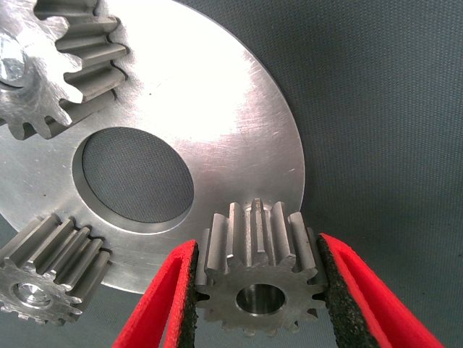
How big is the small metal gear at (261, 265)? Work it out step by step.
True size ≈ 4.3 cm
Endpoints: (261, 201), (261, 330)
Apparent size = 330 - 201 = 129 px
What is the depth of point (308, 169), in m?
0.109
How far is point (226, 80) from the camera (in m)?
0.089
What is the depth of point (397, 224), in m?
0.119
